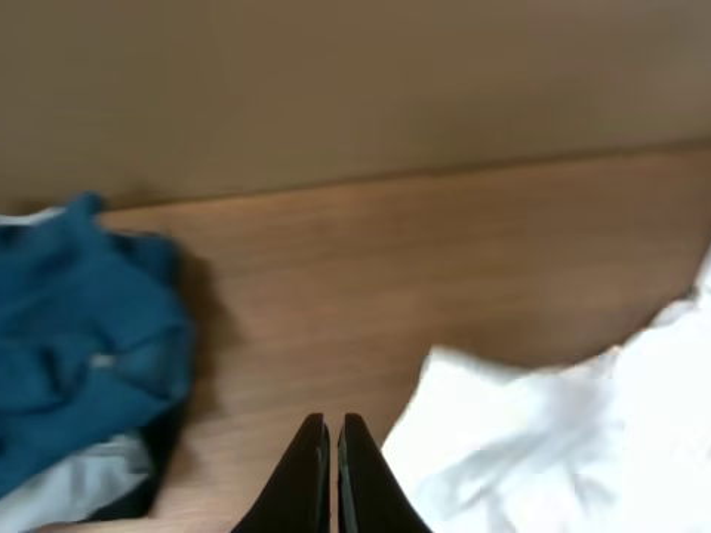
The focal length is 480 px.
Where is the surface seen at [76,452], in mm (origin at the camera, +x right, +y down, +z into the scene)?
(-204, 136, 340)

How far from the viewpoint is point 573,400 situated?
1.424 feet

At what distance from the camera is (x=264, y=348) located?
45.7cm

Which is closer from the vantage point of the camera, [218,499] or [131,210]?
[218,499]

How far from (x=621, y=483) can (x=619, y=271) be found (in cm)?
20.4

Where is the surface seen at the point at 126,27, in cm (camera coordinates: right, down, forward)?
(-16.3, -17.1, 33.4)

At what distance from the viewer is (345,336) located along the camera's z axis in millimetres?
463

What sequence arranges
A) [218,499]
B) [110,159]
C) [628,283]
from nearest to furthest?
[218,499]
[110,159]
[628,283]

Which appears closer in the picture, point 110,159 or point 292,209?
point 110,159

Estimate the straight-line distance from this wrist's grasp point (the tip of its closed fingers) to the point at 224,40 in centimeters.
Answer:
34.7

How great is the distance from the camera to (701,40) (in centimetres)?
42.9

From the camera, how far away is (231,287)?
488 millimetres

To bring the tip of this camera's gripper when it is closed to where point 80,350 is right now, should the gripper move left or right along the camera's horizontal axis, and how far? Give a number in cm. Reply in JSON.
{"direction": "left", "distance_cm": 20.6}

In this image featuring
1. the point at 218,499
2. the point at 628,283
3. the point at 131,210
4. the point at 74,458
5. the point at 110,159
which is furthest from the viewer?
the point at 131,210

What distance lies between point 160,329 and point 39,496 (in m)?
0.144

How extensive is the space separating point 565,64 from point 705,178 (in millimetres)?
254

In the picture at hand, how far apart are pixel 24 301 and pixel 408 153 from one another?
37.9 cm

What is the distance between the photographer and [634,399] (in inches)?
17.07

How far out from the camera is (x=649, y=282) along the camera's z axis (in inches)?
19.30

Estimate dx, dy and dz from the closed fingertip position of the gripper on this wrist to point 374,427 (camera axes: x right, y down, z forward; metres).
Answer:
(0.020, 0.108, 0.328)

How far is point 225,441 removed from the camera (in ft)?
1.367

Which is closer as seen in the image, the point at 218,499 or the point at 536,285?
the point at 218,499

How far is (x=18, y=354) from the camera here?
13.34 inches

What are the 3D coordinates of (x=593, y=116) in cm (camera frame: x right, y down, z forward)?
(24.6, -15.6, 50.3)

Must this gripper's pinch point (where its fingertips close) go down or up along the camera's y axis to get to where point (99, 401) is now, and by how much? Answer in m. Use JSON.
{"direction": "down", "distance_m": 0.066}

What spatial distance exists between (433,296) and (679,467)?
250mm

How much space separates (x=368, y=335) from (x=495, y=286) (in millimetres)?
139
